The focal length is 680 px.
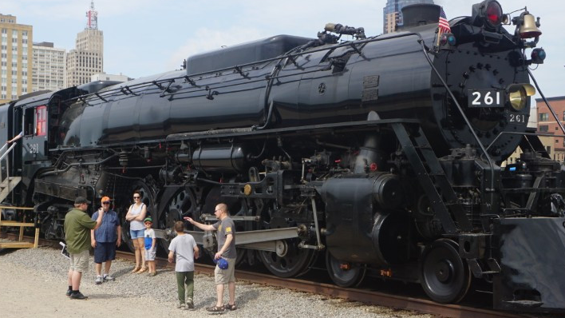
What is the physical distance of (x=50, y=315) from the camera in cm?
903

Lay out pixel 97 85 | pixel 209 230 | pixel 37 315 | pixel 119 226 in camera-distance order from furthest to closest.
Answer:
pixel 97 85
pixel 119 226
pixel 209 230
pixel 37 315

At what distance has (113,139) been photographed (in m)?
15.0

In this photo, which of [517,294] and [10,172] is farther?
[10,172]

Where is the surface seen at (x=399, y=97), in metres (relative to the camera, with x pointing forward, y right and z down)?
(9.11, 1.56, -0.83)

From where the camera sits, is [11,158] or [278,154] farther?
[11,158]

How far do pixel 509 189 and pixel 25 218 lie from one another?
14355 mm

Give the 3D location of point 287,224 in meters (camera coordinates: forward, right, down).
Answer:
(10.57, 0.08, 1.00)

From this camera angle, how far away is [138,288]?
38.2ft

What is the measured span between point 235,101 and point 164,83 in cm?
312

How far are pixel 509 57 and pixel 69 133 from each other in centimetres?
1119

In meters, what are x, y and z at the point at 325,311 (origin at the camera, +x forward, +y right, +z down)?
(9.23, 0.59, 2.05)

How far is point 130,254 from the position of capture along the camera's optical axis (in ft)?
50.4

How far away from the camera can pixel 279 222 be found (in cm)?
1069

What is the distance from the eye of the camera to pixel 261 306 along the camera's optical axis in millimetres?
9740

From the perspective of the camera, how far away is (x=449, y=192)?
830 centimetres

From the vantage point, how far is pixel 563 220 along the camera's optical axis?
7846mm

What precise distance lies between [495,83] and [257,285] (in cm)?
497

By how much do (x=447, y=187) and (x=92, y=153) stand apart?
9.86m

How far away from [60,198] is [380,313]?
10.9 m

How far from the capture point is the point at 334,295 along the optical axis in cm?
1020

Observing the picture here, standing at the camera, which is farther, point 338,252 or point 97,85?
point 97,85

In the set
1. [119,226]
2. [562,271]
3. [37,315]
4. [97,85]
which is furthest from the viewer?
[97,85]
